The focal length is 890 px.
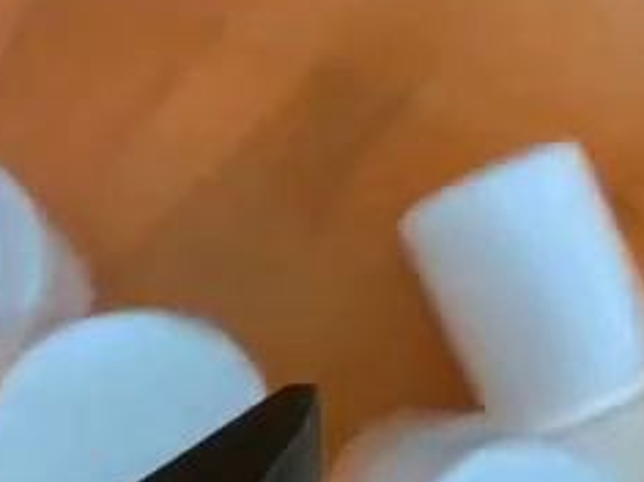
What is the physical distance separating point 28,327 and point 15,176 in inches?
2.38

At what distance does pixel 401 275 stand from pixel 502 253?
41 millimetres

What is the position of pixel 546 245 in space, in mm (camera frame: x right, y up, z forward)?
(43, -1, 166)

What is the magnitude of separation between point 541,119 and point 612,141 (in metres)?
0.02

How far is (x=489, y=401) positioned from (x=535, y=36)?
0.10 metres

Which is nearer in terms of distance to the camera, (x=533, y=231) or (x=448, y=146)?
(x=533, y=231)

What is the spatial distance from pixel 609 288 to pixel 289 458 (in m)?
0.10

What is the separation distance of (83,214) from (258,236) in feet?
0.12

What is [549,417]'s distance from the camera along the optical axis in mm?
164

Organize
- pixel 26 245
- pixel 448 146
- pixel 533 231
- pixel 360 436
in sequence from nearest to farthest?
pixel 26 245, pixel 533 231, pixel 360 436, pixel 448 146

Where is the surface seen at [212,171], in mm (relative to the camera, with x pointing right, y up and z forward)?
(-23, 15, 203)

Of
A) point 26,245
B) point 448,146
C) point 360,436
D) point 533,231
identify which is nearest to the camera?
point 26,245

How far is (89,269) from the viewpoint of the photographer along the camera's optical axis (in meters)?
0.20

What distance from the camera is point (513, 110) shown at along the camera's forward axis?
0.21 meters

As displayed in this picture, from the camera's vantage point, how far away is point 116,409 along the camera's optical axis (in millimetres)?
139

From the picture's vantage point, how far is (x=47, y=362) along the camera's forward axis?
13.9 centimetres

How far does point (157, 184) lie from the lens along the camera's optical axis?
0.659ft

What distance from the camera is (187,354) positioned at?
0.14 m

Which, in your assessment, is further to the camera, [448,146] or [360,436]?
[448,146]

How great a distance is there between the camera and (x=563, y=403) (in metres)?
0.16

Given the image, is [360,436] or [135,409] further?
[360,436]

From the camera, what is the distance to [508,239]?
16.6 cm

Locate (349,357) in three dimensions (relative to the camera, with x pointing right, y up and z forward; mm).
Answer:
(7, -26, 199)
